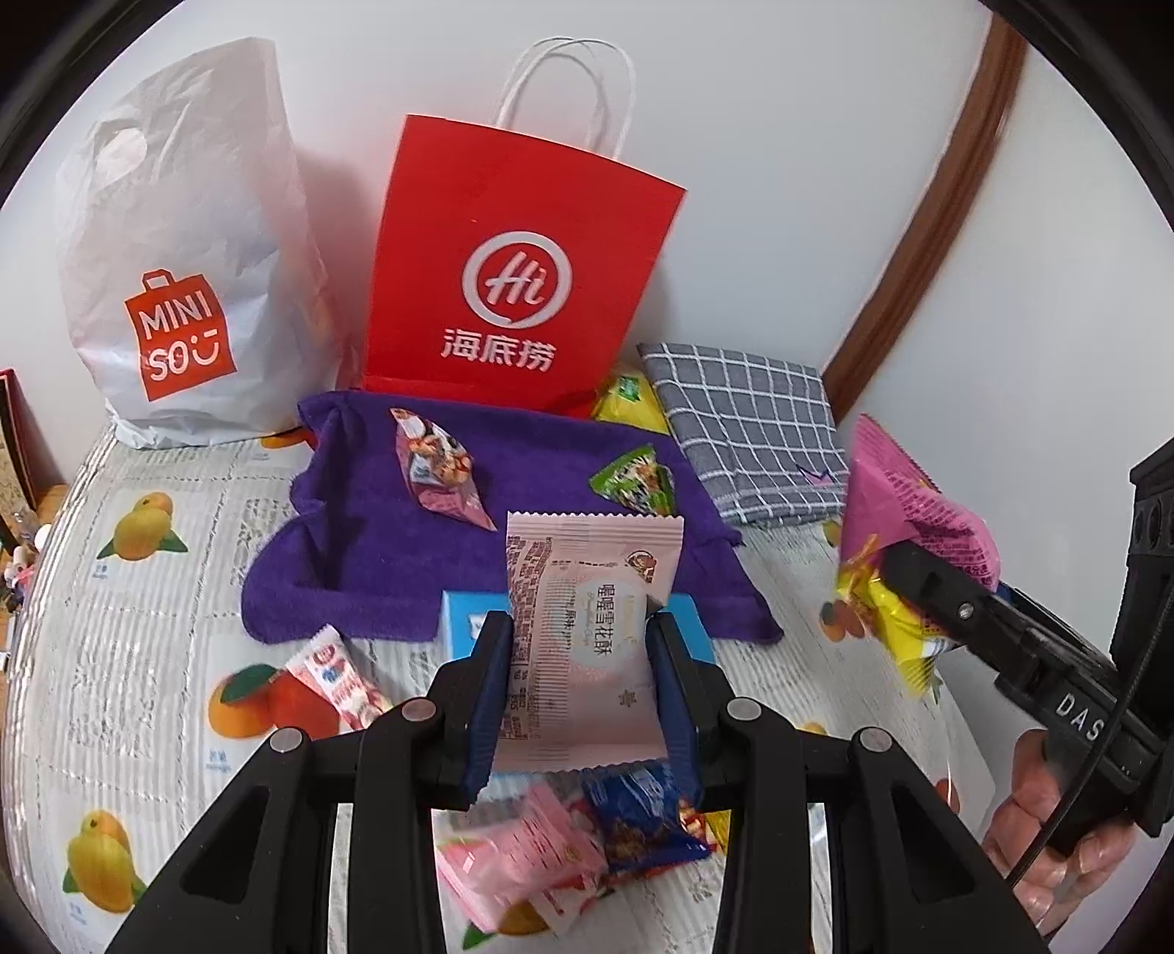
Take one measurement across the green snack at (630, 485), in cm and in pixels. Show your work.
Physical size ≈ 7.2 cm
Endpoints: (593, 492), (672, 479)
Size in pixels = √((672 - 593)² + (492 - 479)²) = 80 px
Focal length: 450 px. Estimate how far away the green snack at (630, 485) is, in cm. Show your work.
Distance from the camera = focal length × physical size / size in pixels = 450 × 7.2 / 80 = 40.5 cm
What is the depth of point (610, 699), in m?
0.102
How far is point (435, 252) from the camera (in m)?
0.281
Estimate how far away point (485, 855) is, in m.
0.149
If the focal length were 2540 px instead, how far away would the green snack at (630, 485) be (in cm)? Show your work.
Distance from the camera = focal length × physical size / size in pixels = 2540 × 7.2 / 80 = 228.6 cm
